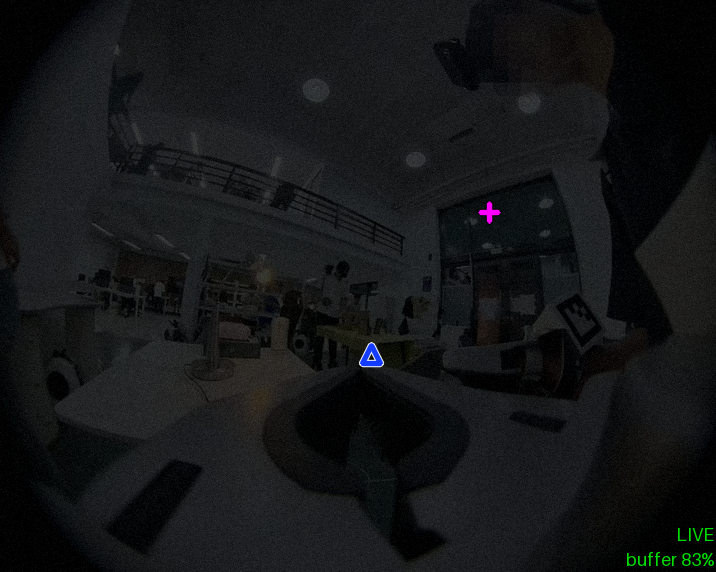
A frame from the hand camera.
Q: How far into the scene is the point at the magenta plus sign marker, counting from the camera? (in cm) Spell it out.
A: Three hundred fifty-nine centimetres
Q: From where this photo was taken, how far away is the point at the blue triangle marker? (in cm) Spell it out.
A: One hundred forty-two centimetres
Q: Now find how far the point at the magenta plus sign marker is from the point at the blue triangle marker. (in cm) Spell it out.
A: Four hundred seventy centimetres
